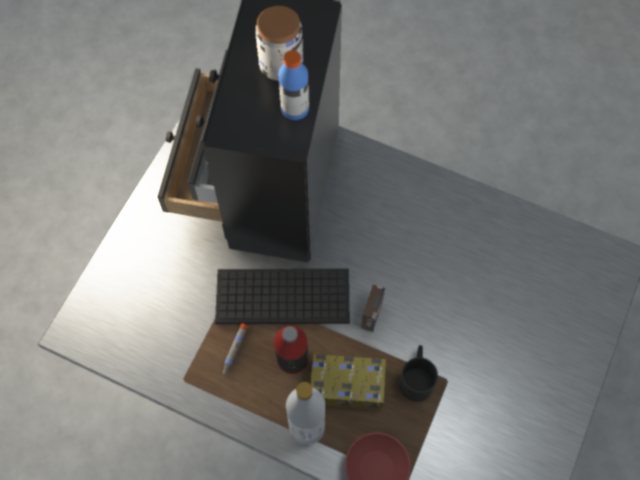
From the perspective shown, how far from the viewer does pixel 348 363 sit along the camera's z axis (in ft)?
6.150

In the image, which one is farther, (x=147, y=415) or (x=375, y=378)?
(x=147, y=415)

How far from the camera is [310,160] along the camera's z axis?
1.676m

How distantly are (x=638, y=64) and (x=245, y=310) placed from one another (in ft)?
6.232

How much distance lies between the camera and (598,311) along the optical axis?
198.4 cm

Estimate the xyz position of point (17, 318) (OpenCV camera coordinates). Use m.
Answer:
(-0.940, 0.244, 2.738)

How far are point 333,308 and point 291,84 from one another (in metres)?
0.606

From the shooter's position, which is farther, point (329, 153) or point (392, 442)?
point (329, 153)

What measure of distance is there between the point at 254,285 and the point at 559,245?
0.714m

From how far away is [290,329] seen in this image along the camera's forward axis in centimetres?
178.7

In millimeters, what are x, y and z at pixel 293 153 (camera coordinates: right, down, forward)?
(-49, -159, 1621)

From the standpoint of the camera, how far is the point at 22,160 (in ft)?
9.752

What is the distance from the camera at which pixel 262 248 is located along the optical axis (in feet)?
6.602

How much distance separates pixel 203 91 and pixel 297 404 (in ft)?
2.679

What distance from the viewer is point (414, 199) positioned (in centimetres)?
210.4

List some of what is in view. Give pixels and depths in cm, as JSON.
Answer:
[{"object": "mug", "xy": [418, 378], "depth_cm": 191.6}, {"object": "box", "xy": [372, 308], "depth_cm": 189.2}]

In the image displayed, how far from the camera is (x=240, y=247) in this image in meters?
2.031

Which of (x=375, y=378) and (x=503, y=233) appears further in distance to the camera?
(x=503, y=233)
